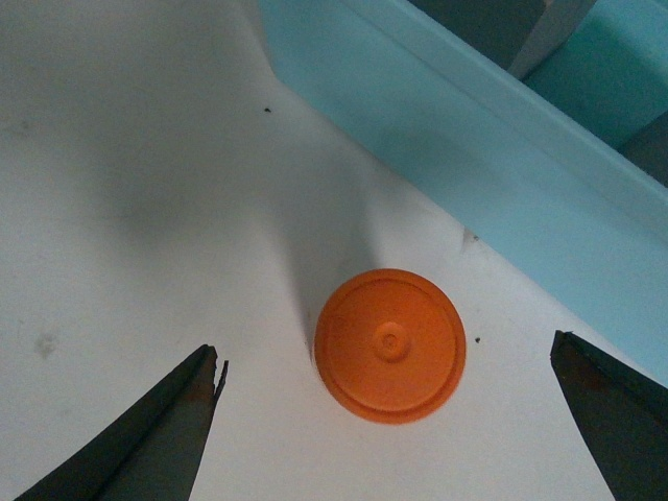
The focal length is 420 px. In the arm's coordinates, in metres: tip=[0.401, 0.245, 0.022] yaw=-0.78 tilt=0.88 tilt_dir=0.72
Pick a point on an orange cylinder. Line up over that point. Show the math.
Orange cylinder: at (390, 343)
Going straight down, the gripper lands at: (355, 357)
Offset right in the image ≈ 0.010 m
Offset up in the image ≈ 0.004 m
Image right, in the arm's axes = (cos(yaw), sin(yaw)) = (cos(-0.78), sin(-0.78)) = (0.711, -0.703)
Image up, in the arm's axes = (-sin(yaw), cos(yaw)) = (0.703, 0.711)
Move = offset right × image right + offset up × image up = 0.010 × (0.711, -0.703) + 0.004 × (0.703, 0.711) = (0.010, -0.004) m
Target = tip + move = (0.401, 0.245) + (0.010, -0.004) = (0.411, 0.241) m
Length of the move = √(0.010² + (-0.004)²) = 0.011 m
Lined up before moving (within 0.02 m)? 0.011 < 0.02, so yes
